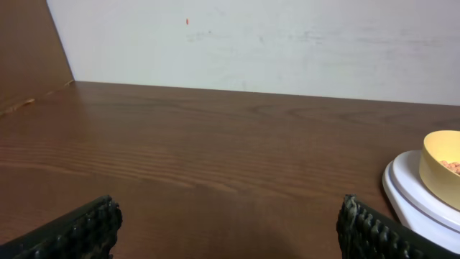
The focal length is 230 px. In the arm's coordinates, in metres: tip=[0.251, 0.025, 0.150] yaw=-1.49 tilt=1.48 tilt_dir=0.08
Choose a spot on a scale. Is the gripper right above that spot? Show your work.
Scale: pixel (427, 216)
Going straight down, the gripper lands: below the picture
Offset right in the picture: about 0.220 m
Offset up in the picture: about 0.108 m
Picture right, in the arm's axes = (cos(yaw), sin(yaw)) = (cos(-1.49), sin(-1.49)) = (0.081, -0.997)
Picture up, in the arm's axes = (-sin(yaw), cos(yaw)) = (0.997, 0.081)
Move = offset right * picture right + offset up * picture up = 0.220 * (0.081, -0.997) + 0.108 * (0.997, 0.081) = (0.125, -0.211) m
Goal = tip + move = (0.251, 0.025) + (0.125, -0.211) = (0.376, -0.186) m
Length of the move = sqrt(0.125^2 + (-0.211)^2) = 0.245 m
Lined up (within 0.02 m)? 0.245 >= 0.02, so no
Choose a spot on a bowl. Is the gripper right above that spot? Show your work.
Bowl: pixel (441, 141)
Going straight down, the gripper lands: below the picture
Offset right in the picture: about 0.273 m
Offset up in the picture: about 0.187 m
Picture right, in the arm's axes = (cos(yaw), sin(yaw)) = (cos(-1.49), sin(-1.49)) = (0.081, -0.997)
Picture up, in the arm's axes = (-sin(yaw), cos(yaw)) = (0.997, 0.081)
Move = offset right * picture right + offset up * picture up = 0.273 * (0.081, -0.997) + 0.187 * (0.997, 0.081) = (0.209, -0.257) m
Goal = tip + move = (0.251, 0.025) + (0.209, -0.257) = (0.460, -0.232) m
Length of the move = sqrt(0.209^2 + (-0.257)^2) = 0.331 m
Lined up (within 0.02 m)? 0.331 >= 0.02, so no
